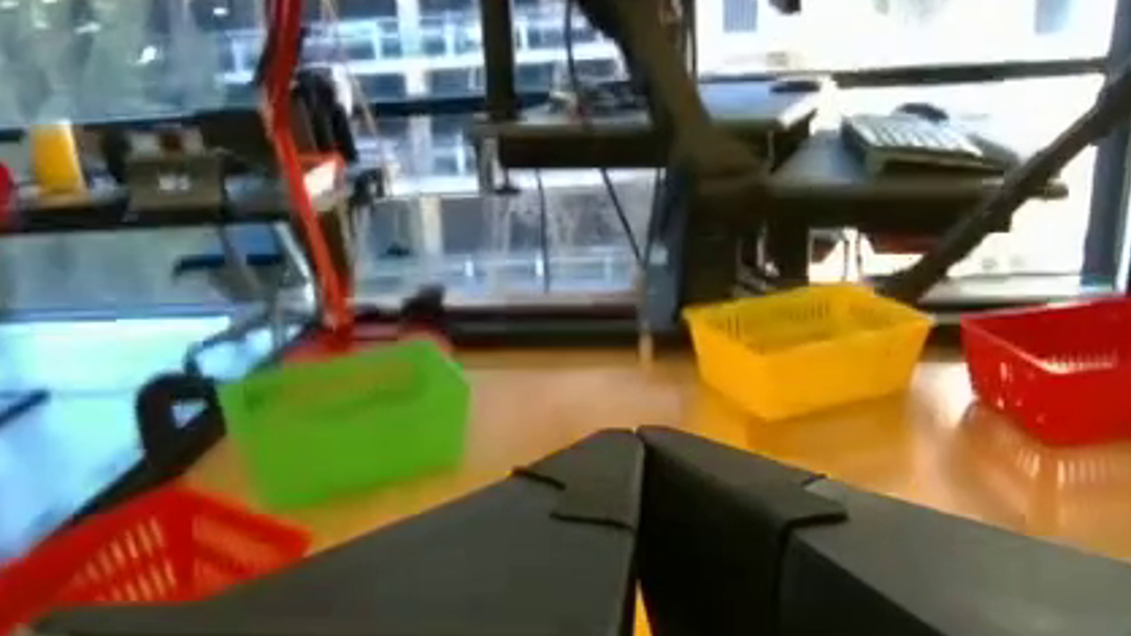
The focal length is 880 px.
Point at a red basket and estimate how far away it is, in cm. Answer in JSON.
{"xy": [1105, 372], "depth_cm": 54.3}
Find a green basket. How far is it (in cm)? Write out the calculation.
Location: (347, 420)
Opposite edges: (238, 450), (468, 389)
Span in pixels = √((468 - 238)² + (450 - 389)²) = 238 px
Actual span ≈ 14.8 cm
Distance from the camera = focal length × actual span / span in pixels = 880 × 14.8 / 238 = 54.7 cm
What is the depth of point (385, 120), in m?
3.485
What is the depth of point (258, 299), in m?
3.495
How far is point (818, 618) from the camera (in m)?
0.062
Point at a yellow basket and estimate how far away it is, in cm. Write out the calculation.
Location: (804, 350)
Opposite edges: (698, 370), (929, 329)
Span in pixels = √((929 - 698)² + (370 - 329)²) = 235 px
Actual span ≈ 17.3 cm
Distance from the camera = focal length × actual span / span in pixels = 880 × 17.3 / 235 = 64.8 cm
